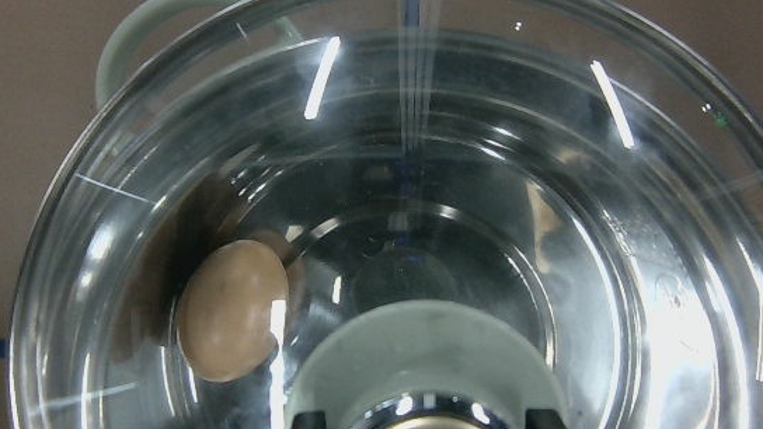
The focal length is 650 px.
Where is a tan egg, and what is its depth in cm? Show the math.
Location: (225, 309)
Opposite edges: (194, 370), (273, 251)
Size in pixels = sqrt((273 - 194)^2 + (370 - 251)^2) = 143 px
True size: about 5.5 cm
Distance from the camera = focal length * true size / size in pixels = 650 * 5.5 / 143 = 25.0 cm
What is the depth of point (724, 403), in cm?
20.9
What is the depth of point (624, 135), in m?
0.20
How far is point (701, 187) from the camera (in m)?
0.19
